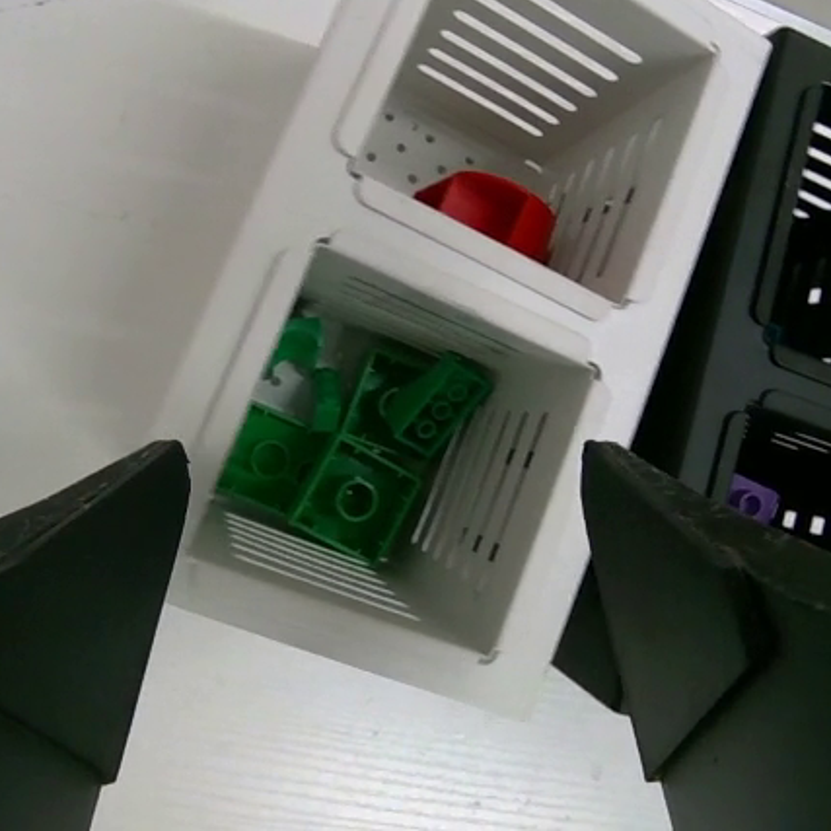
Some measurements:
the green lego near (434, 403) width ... 0.8 inches
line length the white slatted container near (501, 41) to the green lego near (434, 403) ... 4.4 inches
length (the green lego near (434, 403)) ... 1.4 inches
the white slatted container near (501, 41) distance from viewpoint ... 8.9 inches
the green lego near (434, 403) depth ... 9.5 inches
